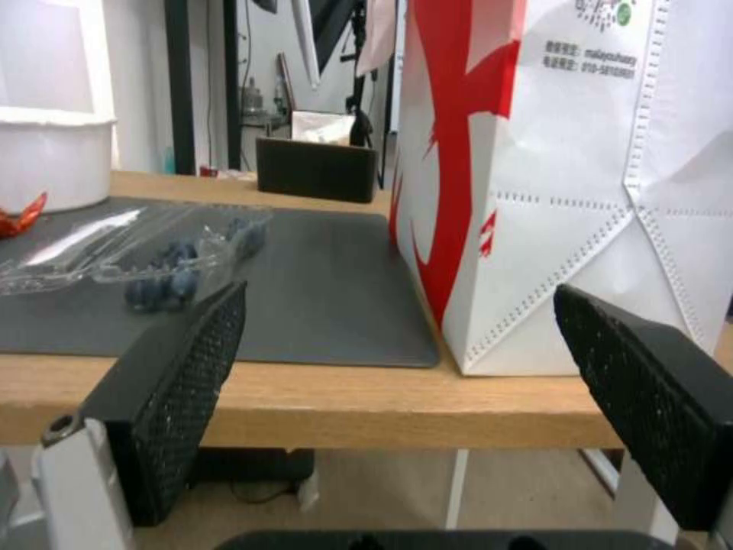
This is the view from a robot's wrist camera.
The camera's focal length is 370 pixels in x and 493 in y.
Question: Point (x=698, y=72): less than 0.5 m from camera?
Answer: Yes

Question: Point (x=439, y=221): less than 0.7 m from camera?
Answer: Yes

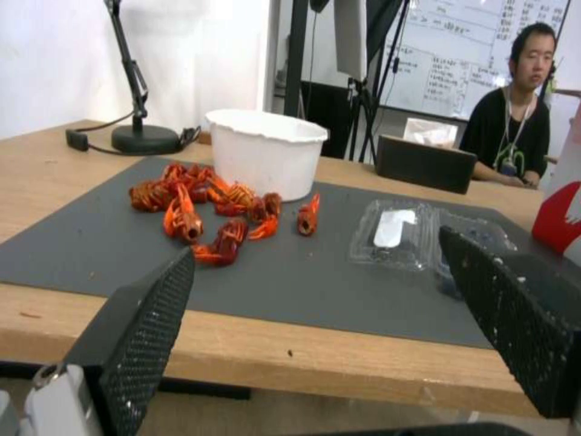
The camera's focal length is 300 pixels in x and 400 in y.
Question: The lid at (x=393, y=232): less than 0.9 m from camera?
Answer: Yes

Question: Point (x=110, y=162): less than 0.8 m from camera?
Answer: Yes

